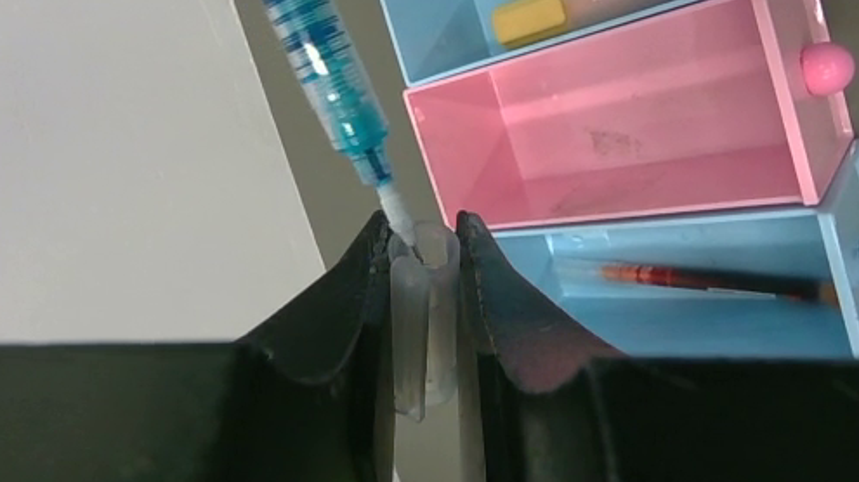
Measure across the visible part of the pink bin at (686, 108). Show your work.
Physical size ≈ 18.1 cm
Opposite edges: (437, 198), (851, 75)
Size in the image = sqrt((851 - 437)^2 + (198 - 75)^2) = 432 px
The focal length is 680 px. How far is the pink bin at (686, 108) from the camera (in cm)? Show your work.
Depth = focal length * physical size / size in the image = 680 * 18.1 / 432 = 28.5 cm
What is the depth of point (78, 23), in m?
0.433
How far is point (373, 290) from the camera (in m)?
0.099
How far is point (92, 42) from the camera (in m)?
0.438
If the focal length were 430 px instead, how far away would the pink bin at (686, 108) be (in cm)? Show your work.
Depth = focal length * physical size / size in the image = 430 * 18.1 / 432 = 18.0 cm
